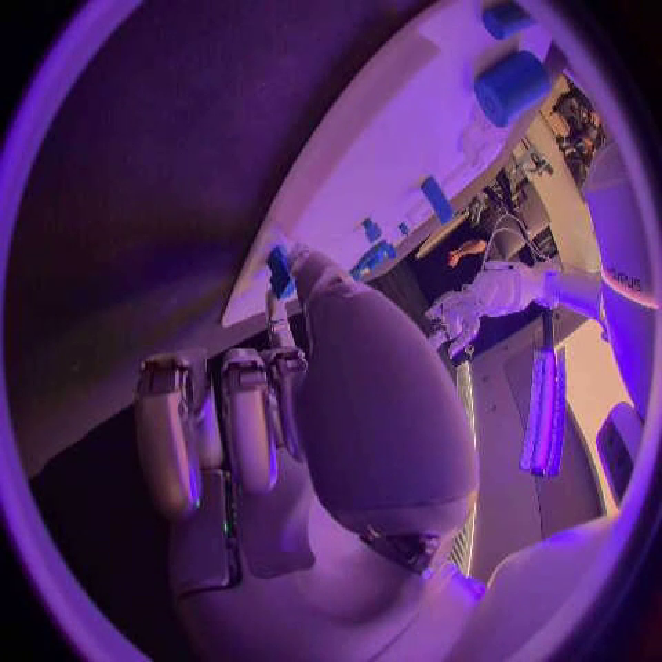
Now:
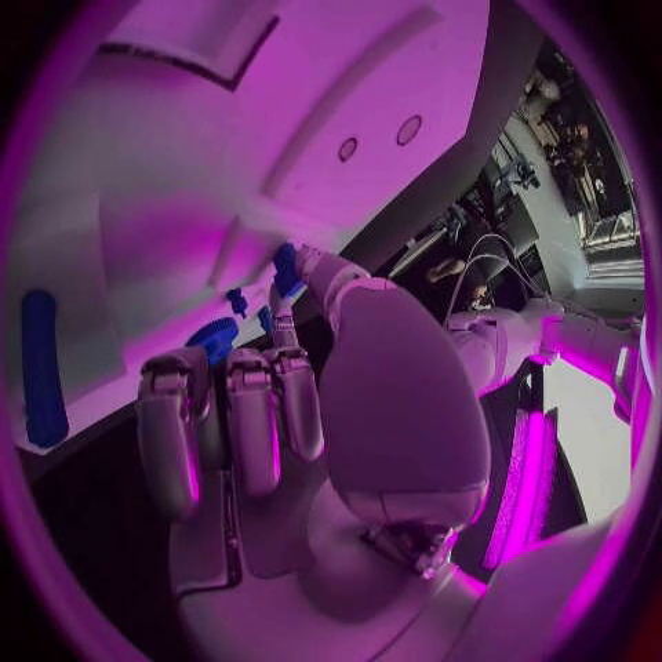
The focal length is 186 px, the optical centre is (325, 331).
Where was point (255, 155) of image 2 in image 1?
[452, 171]
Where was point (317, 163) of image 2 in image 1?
[458, 177]
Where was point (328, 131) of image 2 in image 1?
[466, 169]
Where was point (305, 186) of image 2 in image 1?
[451, 183]
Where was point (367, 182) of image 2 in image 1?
[460, 183]
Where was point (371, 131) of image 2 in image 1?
[472, 168]
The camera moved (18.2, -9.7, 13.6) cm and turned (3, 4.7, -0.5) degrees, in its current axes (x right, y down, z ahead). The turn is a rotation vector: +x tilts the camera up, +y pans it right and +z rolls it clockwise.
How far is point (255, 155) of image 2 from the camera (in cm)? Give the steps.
In image 1: (452, 171)
Lens distortion: too large to triangulate
Estimated depth ≈ 6.2 cm
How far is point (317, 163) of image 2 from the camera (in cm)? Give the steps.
In image 1: (458, 177)
Lens distortion: too large to triangulate
Estimated depth ≈ 8.2 cm
